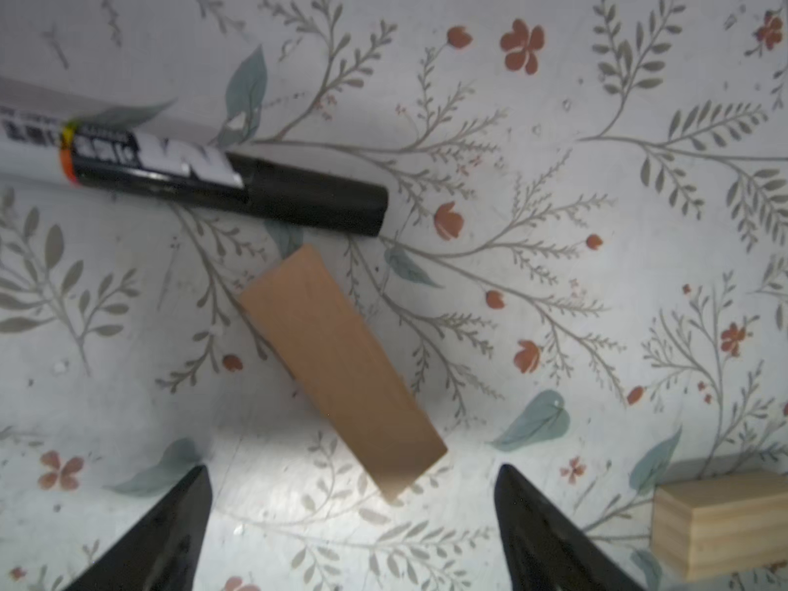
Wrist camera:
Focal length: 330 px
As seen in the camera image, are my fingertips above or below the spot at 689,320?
below
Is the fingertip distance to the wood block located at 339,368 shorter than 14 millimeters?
nope
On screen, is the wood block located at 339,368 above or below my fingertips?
above
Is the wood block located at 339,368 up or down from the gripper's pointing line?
up
